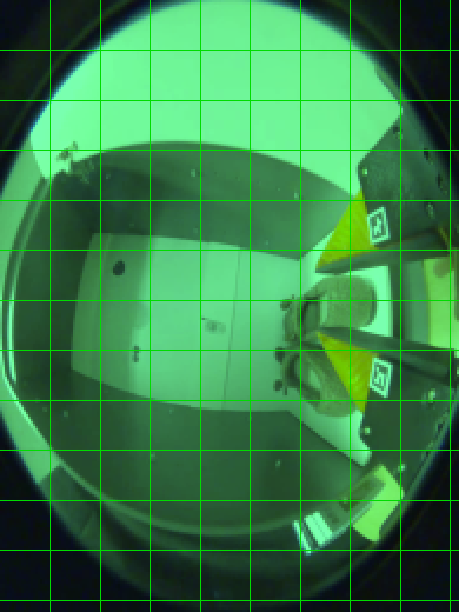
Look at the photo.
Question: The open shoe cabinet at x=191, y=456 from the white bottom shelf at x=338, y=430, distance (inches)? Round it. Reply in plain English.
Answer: The distance from the open shoe cabinet at x=191, y=456 to the white bottom shelf at x=338, y=430 is 8 in.

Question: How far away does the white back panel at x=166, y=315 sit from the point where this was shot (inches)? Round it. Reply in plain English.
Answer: Looking through the camera, the white back panel at x=166, y=315 is about 16 in away.

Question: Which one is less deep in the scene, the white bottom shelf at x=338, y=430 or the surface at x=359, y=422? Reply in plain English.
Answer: Checking the white bottom shelf at x=338, y=430 against the surface at x=359, y=422, the one with less depth is the surface at x=359, y=422.

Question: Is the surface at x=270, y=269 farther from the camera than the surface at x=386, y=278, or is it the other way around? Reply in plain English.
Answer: From the camera's viewpoint, the farther of the surface at x=270, y=269 and the surface at x=386, y=278 is the surface at x=270, y=269.

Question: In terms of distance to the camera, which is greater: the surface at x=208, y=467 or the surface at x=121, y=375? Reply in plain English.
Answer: In terms of distance to the camera, between the surface at x=208, y=467 and the surface at x=121, y=375 the larger belongs to the surface at x=121, y=375.

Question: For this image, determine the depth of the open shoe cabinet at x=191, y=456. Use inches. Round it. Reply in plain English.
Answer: In this image, the depth of the open shoe cabinet at x=191, y=456 is roughly 8 in.

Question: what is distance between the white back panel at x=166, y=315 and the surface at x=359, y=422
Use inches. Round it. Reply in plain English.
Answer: The surface at x=359, y=422 lies at a distance from the white back panel at x=166, y=315 of about 16 in.

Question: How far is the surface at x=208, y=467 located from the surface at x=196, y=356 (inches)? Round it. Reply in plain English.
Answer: The straight-line distance between the surface at x=208, y=467 and the surface at x=196, y=356 is 9 in.

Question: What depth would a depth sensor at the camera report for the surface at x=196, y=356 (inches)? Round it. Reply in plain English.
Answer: From the viewpoint of this photo, the surface at x=196, y=356 is 16 in away.

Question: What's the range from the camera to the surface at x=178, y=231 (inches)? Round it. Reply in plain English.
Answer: The distance from the camera to the surface at x=178, y=231 is 16 in.

